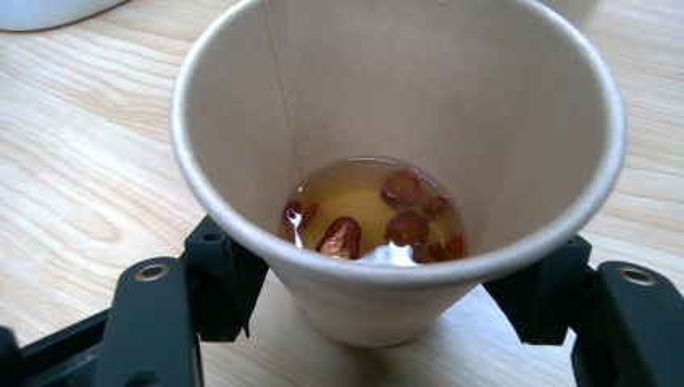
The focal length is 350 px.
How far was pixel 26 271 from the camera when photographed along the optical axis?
0.420 feet

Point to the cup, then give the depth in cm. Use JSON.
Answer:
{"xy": [387, 121], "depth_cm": 10.8}

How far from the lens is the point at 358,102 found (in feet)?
0.339

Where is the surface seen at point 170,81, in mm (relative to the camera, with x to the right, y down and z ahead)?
(-93, -62, 190)

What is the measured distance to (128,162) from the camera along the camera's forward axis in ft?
0.518

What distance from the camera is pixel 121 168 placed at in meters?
0.156

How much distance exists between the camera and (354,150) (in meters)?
0.119

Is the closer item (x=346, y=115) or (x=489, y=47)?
(x=489, y=47)

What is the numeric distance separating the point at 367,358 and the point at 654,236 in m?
0.125

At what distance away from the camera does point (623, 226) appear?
0.141 metres

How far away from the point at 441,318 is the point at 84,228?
0.463 feet

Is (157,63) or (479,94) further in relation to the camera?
(157,63)

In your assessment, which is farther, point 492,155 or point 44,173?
point 44,173

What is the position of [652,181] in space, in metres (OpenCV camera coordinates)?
(0.138, -0.006, 0.154)

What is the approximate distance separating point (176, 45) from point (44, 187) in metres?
0.108

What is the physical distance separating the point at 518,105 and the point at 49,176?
0.185 metres

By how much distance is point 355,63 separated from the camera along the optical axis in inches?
3.75

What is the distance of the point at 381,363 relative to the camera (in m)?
0.112
